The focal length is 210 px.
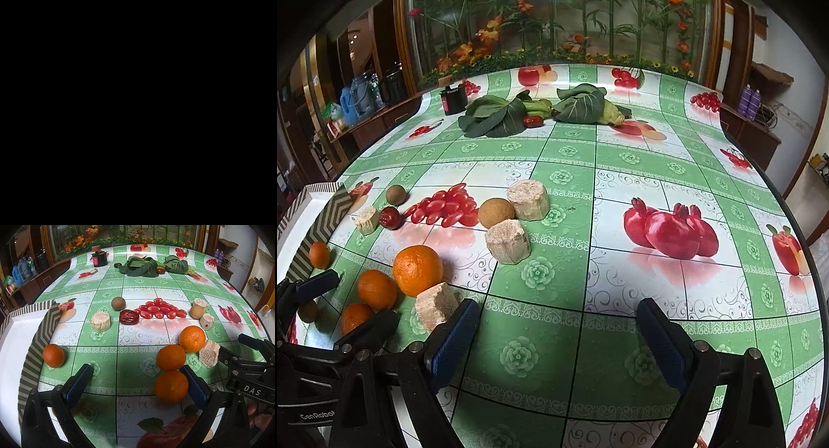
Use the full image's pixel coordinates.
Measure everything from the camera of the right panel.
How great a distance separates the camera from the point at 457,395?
0.084m

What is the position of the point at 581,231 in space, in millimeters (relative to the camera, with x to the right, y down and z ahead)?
(19, -10, 150)

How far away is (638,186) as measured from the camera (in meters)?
0.182

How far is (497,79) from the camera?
1.223 ft

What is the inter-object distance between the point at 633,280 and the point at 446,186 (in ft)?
0.613

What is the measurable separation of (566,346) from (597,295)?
0.116 feet

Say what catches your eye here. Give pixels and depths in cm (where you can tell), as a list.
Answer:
- fruit-print tablecloth [621, 165]: 20.1 cm
- floral mural [553, 31]

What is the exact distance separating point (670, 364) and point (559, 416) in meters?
0.060

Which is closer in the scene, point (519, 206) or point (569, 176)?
point (519, 206)

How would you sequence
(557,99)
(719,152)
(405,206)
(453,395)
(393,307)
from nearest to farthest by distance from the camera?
(453,395) < (393,307) < (405,206) < (719,152) < (557,99)

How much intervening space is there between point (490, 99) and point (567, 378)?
338mm

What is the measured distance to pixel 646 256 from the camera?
0.136 m

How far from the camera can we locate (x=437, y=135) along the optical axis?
28.0 centimetres

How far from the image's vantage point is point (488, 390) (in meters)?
0.088

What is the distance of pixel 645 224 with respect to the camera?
154 millimetres

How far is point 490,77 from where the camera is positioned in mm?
371

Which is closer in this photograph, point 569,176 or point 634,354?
point 634,354

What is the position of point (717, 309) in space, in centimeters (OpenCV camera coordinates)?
(11.1, 4.4, 10.9)
